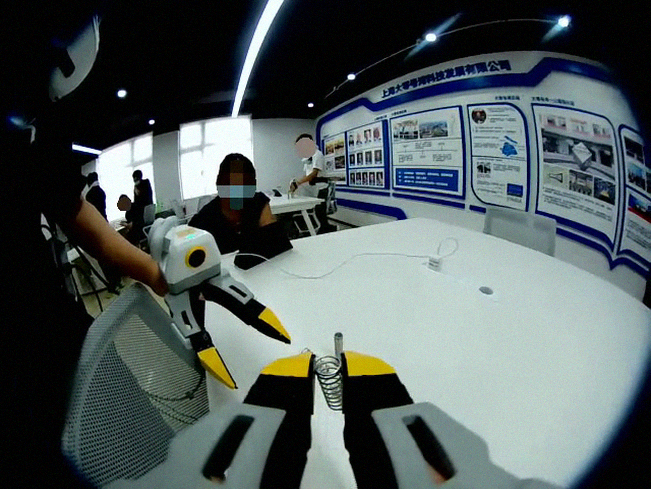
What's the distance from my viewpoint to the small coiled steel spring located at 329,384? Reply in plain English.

It's 4.4 inches away.

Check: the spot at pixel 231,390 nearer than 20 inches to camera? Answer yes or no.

Yes

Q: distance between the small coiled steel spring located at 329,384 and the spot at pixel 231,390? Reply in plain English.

8.4 inches

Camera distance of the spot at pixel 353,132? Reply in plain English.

Roughly 132.9 inches from the viewpoint.

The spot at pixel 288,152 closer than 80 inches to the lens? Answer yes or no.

No

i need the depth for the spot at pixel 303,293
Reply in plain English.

Estimated at 19.1 inches.

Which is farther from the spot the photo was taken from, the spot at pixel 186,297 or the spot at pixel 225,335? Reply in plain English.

It would be the spot at pixel 225,335.

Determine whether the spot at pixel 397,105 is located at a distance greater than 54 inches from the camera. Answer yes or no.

Yes

